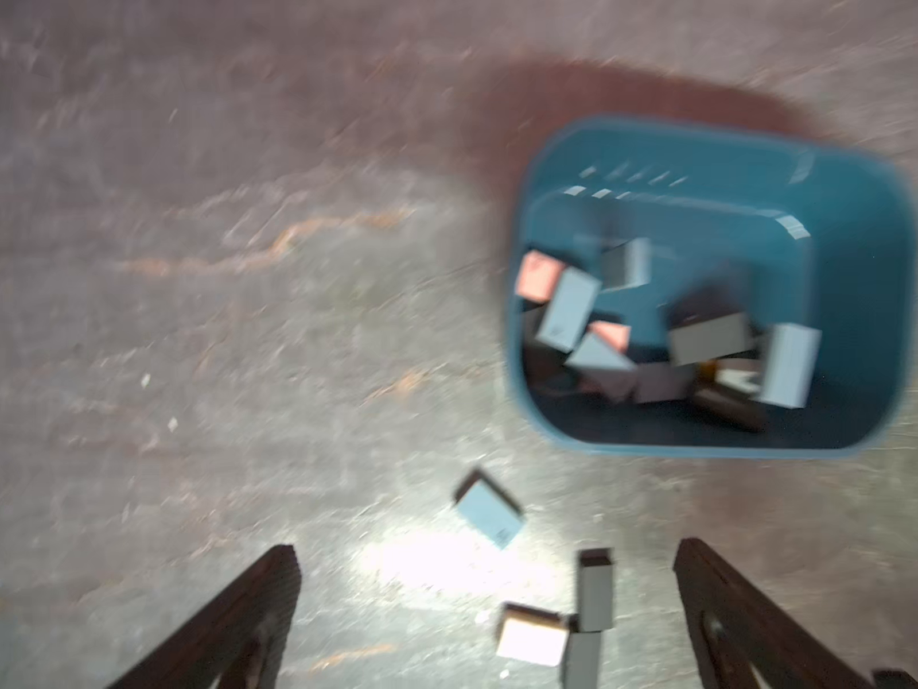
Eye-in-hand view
(1) Camera's view: is rightward or leftward the way to push the blue-grey eraser at pixel (485, 508) so it ends up touching the grey eraser at pixel (714, 338)?
Solution: rightward
(2) From the viewpoint of someone looking back toward the camera, is the grey eraser at pixel (714, 338) on their left or right?
Solution: left
(3) Treating the image as a 2D array with row 0 at the bottom, is the grey eraser at pixel (714, 338) in a lower-numbered row than the blue-grey eraser at pixel (485, 508)?
Solution: no
